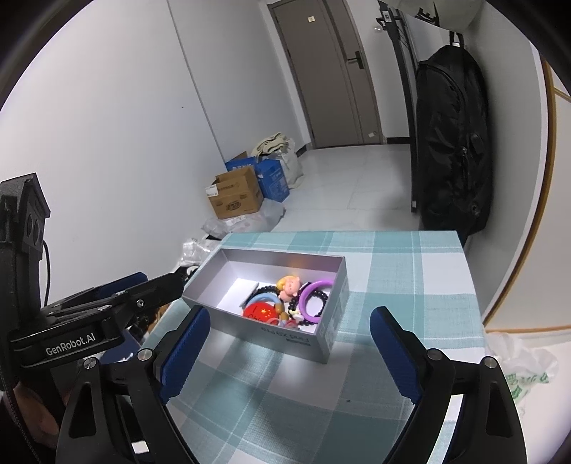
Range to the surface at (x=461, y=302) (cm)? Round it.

Approx. 19 centimetres.

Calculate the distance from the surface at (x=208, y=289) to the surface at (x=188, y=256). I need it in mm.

Approx. 897 millimetres.

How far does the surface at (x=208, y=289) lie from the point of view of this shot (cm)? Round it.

Approx. 29 centimetres.

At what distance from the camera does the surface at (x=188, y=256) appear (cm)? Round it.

Approx. 108 centimetres.

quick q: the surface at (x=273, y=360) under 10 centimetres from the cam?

No.

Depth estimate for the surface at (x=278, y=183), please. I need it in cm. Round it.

Approx. 143 centimetres.

